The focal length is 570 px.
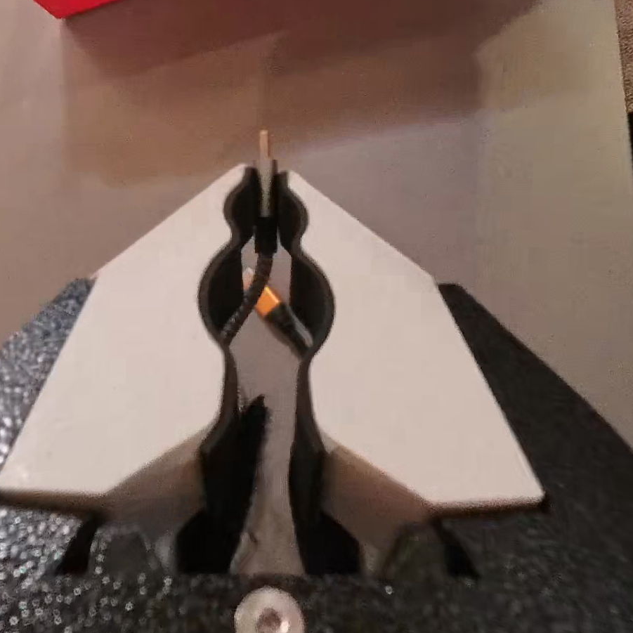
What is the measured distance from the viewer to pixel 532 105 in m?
0.250

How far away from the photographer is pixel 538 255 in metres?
0.235

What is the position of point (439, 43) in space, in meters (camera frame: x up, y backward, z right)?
(0.138, -0.271, 0.060)

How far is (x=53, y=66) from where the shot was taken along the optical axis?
14.34 inches

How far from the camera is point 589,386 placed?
0.220 m

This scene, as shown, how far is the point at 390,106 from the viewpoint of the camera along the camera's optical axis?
27.2cm

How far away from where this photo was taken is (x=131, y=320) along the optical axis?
0.282ft

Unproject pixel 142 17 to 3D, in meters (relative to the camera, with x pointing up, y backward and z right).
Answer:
(0.203, -0.347, -0.119)

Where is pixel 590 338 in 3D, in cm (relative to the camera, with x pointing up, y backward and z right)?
(-0.5, -22.4, 9.9)

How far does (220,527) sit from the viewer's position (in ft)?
0.822

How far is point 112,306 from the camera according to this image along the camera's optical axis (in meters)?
0.088

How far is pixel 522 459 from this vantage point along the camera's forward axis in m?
0.074
